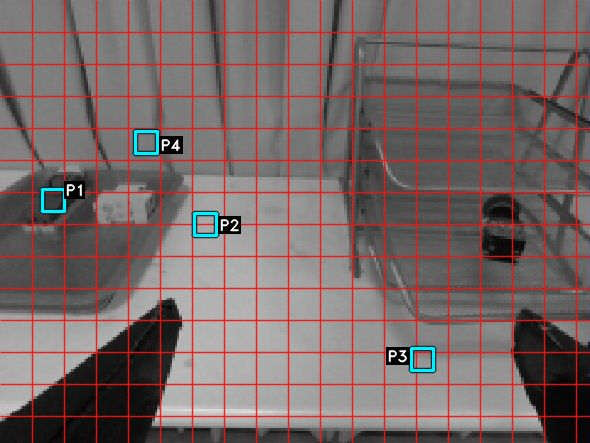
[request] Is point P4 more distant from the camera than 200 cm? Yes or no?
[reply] No.
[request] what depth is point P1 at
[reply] Approximately 61.3 cm.
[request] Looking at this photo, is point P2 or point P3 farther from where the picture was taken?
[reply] Point P2.
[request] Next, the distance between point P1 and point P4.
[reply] Approximately 17.2 cm.
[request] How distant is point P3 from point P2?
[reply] Approximately 36.0 cm.
